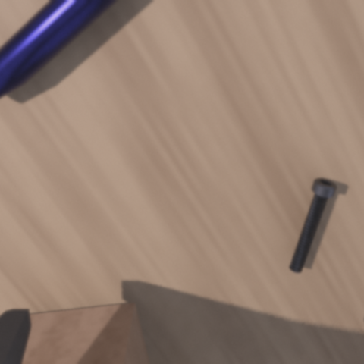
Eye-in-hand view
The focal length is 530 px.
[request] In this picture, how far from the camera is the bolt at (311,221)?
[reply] 10.5 cm
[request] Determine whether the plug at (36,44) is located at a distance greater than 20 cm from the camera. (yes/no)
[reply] no
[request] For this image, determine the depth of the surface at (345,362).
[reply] 12.5 cm
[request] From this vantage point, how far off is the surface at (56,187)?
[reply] 10.8 cm
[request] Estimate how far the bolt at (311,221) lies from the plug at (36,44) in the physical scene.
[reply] 6.1 cm
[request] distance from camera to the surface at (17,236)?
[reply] 11.3 cm
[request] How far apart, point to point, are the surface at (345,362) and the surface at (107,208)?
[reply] 6.8 cm
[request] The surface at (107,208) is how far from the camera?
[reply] 11.0 cm
